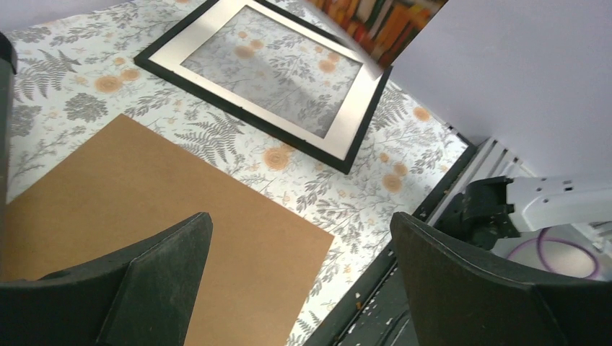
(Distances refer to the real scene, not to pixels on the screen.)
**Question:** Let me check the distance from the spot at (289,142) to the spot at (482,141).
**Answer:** 18.9 inches

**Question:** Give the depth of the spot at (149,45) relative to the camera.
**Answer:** 23.2 inches

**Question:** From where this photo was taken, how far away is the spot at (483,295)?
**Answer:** 2.9 inches

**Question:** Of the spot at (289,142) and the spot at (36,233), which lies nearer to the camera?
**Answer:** The spot at (36,233)

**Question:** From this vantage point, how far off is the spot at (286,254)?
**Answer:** 18.2 inches

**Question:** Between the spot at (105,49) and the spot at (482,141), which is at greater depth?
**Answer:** The spot at (482,141)

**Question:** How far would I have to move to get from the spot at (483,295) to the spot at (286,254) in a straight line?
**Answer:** 15.9 inches

